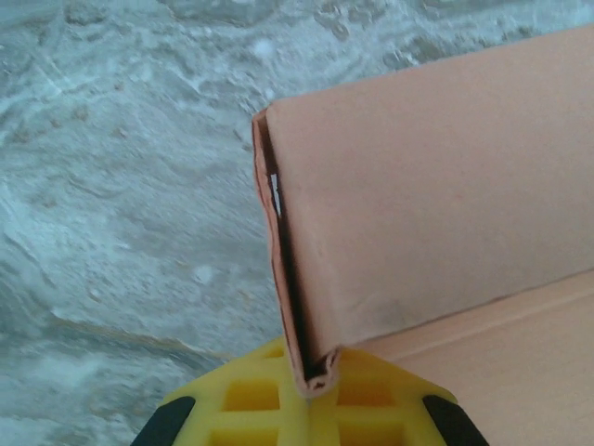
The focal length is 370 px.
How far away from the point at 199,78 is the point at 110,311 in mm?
168

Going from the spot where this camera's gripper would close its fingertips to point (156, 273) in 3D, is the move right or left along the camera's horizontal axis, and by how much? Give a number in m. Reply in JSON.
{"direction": "left", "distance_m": 0.080}

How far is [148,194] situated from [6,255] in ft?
0.30

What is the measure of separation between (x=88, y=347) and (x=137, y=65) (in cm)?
20.7

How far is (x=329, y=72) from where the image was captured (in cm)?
24.4

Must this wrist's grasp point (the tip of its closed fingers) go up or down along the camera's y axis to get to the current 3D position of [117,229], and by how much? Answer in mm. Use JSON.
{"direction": "up", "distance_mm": 31}

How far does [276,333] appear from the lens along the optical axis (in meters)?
0.17

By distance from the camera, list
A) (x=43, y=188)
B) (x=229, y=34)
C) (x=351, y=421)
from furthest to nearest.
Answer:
1. (x=229, y=34)
2. (x=43, y=188)
3. (x=351, y=421)

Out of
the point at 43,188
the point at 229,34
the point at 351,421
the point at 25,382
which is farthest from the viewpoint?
the point at 229,34

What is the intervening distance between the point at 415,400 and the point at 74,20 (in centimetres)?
39.5

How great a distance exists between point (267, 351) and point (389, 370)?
0.03 meters

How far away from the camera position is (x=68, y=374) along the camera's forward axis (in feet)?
0.59

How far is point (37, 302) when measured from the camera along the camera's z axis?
20.0 cm

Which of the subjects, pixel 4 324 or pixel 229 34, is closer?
pixel 4 324

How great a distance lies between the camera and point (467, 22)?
0.25 m

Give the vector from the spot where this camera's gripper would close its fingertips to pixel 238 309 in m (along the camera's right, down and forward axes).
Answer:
(-0.033, 0.008, 0.089)

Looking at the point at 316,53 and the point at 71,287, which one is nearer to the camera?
the point at 71,287

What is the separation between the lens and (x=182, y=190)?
0.22 meters

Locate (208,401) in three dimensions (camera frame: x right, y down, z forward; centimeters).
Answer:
(-1.6, 3.1, 6.2)

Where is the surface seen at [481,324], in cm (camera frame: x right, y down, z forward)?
(7.1, 4.0, 14.3)

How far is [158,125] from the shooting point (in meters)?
0.25

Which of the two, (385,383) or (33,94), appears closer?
(385,383)

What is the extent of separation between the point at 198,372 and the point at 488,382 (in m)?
0.13

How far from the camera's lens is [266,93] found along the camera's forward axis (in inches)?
9.59

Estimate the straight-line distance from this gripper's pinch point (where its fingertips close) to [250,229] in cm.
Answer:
11.6

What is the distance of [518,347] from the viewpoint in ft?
0.47

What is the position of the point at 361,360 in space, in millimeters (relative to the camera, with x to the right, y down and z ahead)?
(13, 29, 76)
